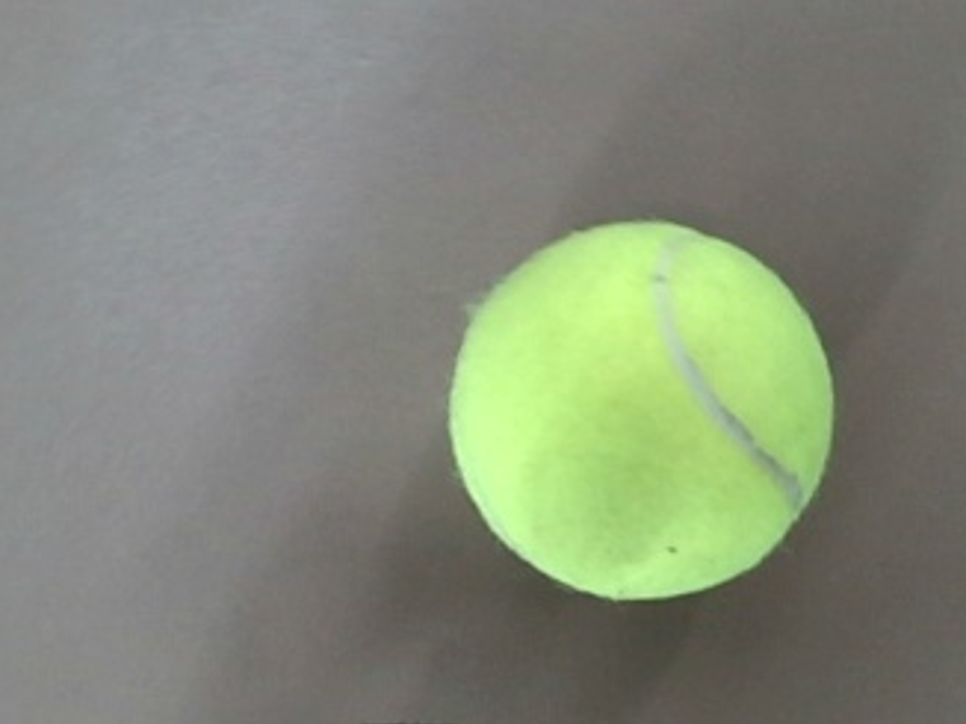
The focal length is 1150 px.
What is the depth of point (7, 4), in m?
0.206
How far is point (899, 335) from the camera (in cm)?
22.2
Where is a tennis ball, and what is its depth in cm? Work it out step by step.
Position in the image: (639, 406)
Opposite edges: (450, 410), (831, 410)
Span in pixels = 831 − 450 = 381 px
Actual span ≈ 6.1 cm
Distance = focal length × actual span ÷ span in pixels = 1150 × 6.1 ÷ 381 = 18.4 cm
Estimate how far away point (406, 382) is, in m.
0.219
